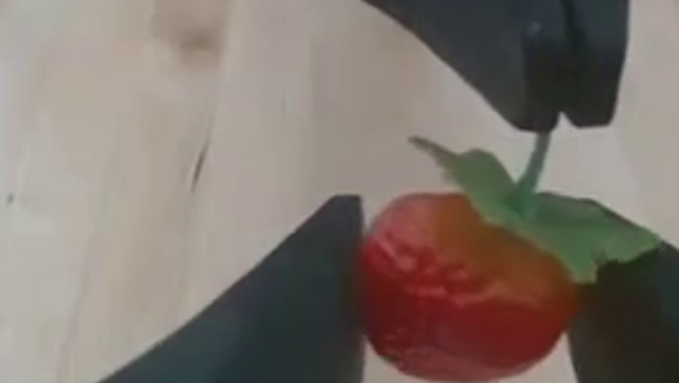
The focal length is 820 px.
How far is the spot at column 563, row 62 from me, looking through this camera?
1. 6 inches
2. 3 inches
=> 2.
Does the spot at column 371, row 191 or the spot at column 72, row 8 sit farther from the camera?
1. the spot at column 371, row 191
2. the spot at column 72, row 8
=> 2.
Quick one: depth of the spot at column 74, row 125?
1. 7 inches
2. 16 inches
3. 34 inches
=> 2.
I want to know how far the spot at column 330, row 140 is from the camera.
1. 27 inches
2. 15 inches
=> 2.
